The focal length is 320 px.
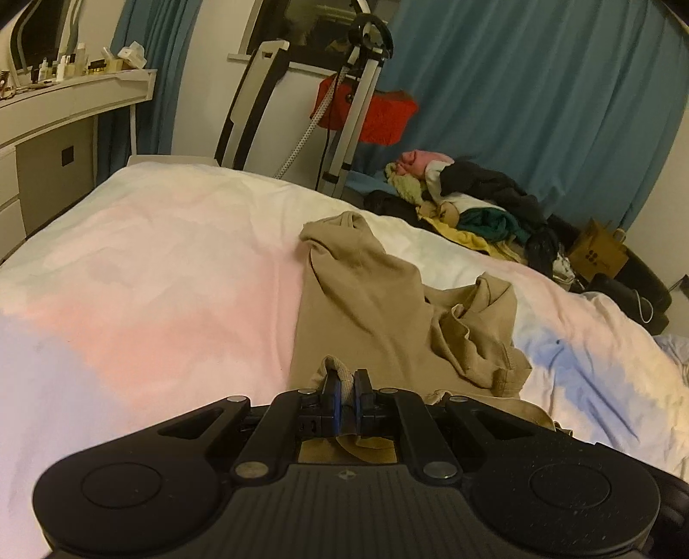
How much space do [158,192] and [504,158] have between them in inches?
57.10

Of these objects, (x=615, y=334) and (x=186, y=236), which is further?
(x=615, y=334)

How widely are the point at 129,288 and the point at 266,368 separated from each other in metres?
0.176

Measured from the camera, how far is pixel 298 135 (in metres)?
1.467

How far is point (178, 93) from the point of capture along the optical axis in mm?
1331

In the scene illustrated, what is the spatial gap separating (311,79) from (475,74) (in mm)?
789

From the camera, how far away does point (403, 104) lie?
97.8 cm

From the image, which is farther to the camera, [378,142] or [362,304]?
[378,142]

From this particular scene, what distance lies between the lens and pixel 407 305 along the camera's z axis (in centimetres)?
30.9

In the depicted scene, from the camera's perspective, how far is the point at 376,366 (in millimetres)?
262

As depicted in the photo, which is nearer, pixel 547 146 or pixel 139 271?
pixel 139 271

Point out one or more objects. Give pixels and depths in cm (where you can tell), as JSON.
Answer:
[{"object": "tan garment", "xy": [370, 301], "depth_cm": 31.5}, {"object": "blue curtain", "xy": [538, 94], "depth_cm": 105.5}, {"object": "white dresser", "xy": [64, 112]}, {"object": "brown paper bag", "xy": [598, 253], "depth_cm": 123.1}, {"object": "metal-framed machine", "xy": [357, 86], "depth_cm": 86.7}]

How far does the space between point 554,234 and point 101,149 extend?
8.094 ft

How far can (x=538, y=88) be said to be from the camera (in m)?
1.035

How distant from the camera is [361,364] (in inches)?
10.38

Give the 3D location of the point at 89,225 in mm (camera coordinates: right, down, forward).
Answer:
(-356, -100, 318)

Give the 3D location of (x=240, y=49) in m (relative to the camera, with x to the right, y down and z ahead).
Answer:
(-0.586, -1.324, 1.233)

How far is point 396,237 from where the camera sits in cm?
53.5
